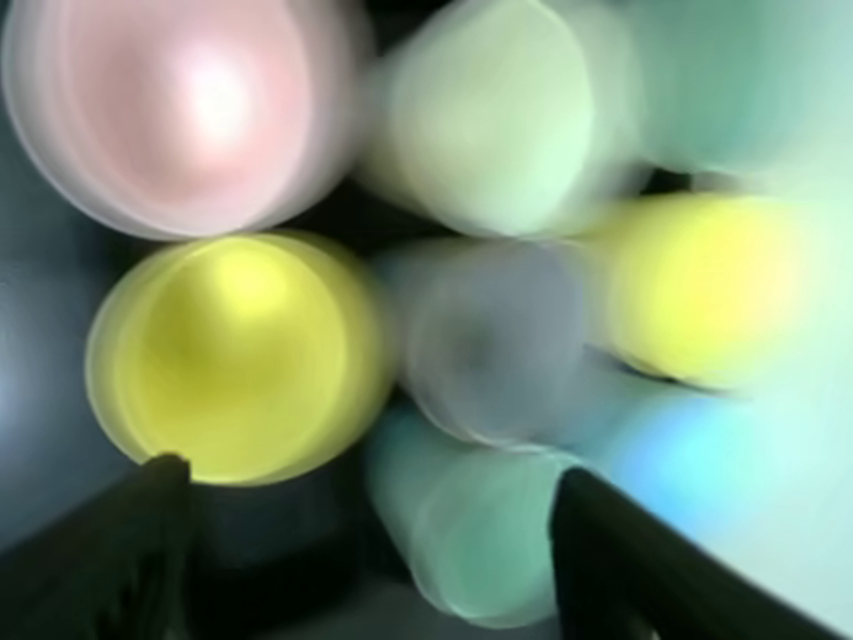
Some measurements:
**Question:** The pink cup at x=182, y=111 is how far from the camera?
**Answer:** 15.4 centimetres

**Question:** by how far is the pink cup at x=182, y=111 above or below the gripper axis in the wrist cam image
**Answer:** up by 5.6 centimetres

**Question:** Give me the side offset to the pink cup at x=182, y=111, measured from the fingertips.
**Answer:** left by 4.9 centimetres

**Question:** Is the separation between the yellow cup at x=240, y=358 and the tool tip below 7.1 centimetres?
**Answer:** no

